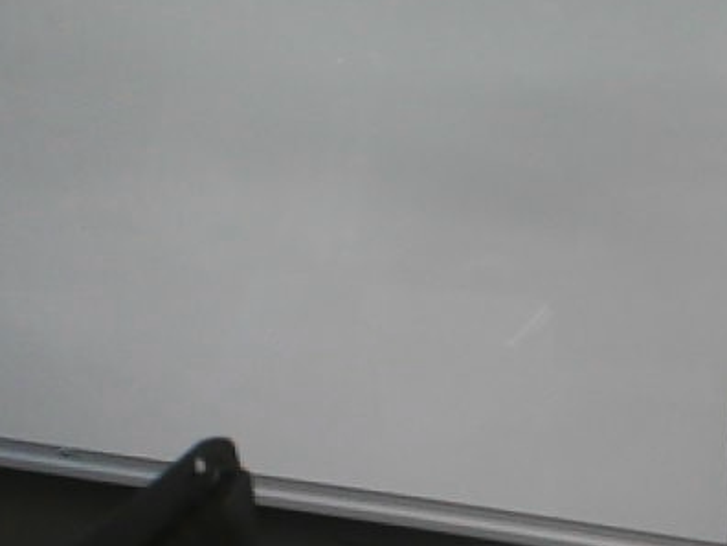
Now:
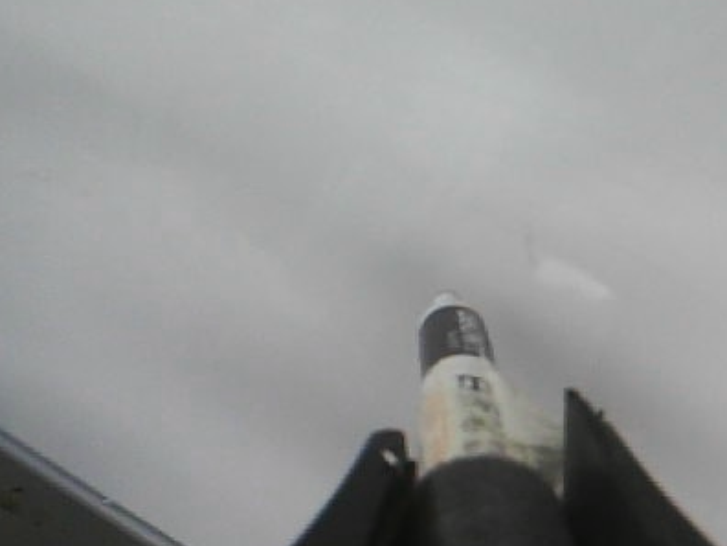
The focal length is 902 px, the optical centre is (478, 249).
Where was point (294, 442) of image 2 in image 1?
[216, 223]
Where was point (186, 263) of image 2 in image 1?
[56, 62]
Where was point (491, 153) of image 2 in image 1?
out of view
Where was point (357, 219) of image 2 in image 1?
out of view
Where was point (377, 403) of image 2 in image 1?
[270, 119]
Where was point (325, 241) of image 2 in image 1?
out of view
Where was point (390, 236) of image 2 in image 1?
out of view
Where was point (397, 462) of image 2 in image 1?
on the gripper
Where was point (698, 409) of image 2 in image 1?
out of view
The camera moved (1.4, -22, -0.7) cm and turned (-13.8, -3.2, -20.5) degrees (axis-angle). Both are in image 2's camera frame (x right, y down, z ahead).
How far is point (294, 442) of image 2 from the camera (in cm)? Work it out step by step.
In image 1: (216, 223)
Lens distortion: small
Corrected for the turn = (216, 223) rotated by (13.8, 3.2, 20.5) degrees = (324, -80)
Shift in y = -80 - 442 = -522 px
Pixels from centre = -80 - 249 = -329 px
Depth = (focal length × move down - pixels from centre × move ahead) / shift = (902 × (-22) - (-329) × (-0.7)) / (-522) = (-19844 - 230.3) / (-522) = -20074.3 / (-522) = 38.5 cm
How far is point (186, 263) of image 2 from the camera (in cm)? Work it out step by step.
In image 1: (56, 62)
Lens distortion: small
Corrected for the turn = (56, 62) rotated by (13.8, 3.2, 20.5) degrees = (214, -314)
Shift in y = -314 - 263 = -577 px
Pixels from centre = -314 - 249 = -563 px
Depth = (focal length × move down - pixels from centre × move ahead) / shift = (902 × (-22) - (-563) × (-0.7)) / (-577) = (-19844 - 394.1) / (-577) = -20238.1 / (-577) = 35.1 cm
